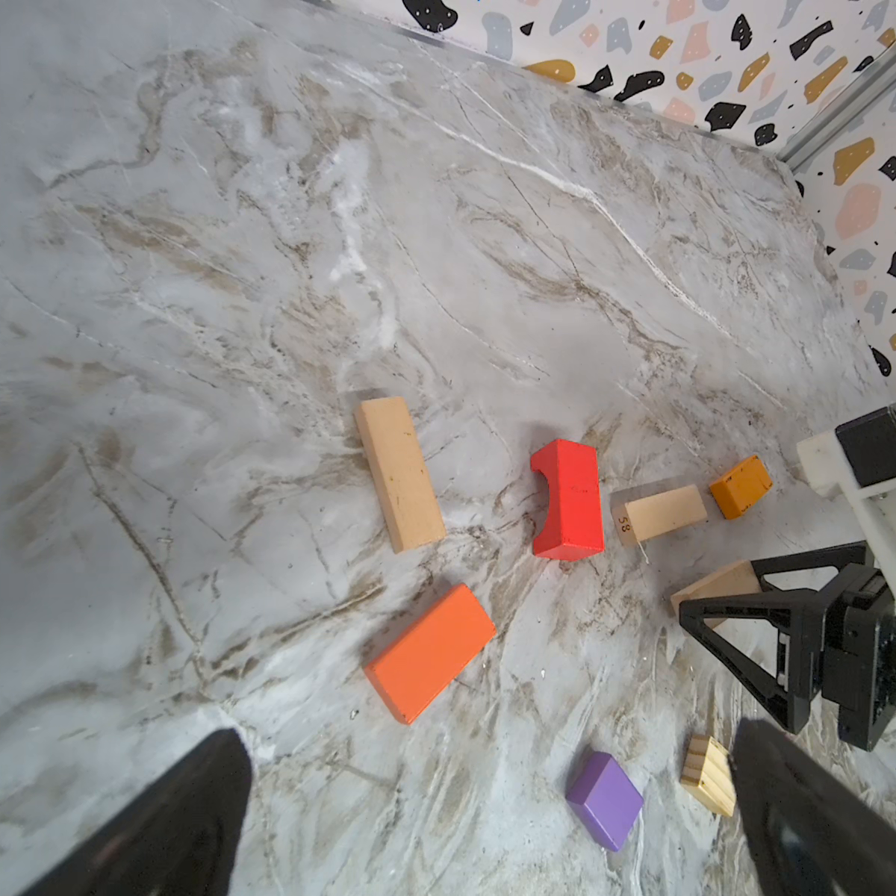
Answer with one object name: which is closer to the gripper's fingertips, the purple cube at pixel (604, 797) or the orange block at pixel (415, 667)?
the orange block
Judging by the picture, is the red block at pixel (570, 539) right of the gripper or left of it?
right
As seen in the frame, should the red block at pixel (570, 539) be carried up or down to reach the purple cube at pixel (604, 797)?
down
